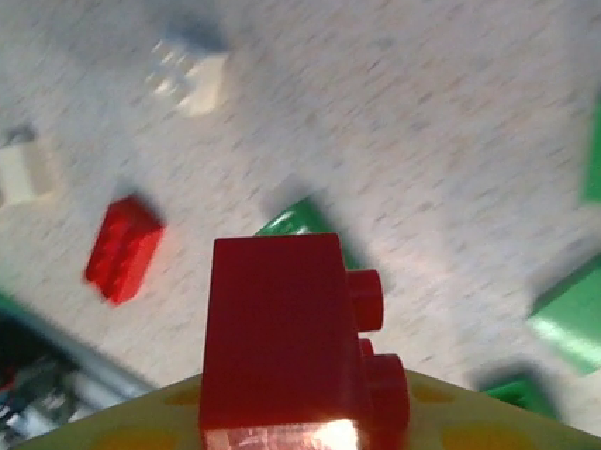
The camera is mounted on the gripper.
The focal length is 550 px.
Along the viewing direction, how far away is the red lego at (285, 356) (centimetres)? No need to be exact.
7
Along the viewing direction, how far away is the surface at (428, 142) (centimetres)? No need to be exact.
24
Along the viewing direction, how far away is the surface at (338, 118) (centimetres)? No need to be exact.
26
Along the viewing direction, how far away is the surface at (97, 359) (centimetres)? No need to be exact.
41
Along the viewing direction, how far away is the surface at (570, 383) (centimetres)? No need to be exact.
24
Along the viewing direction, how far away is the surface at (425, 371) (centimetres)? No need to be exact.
28
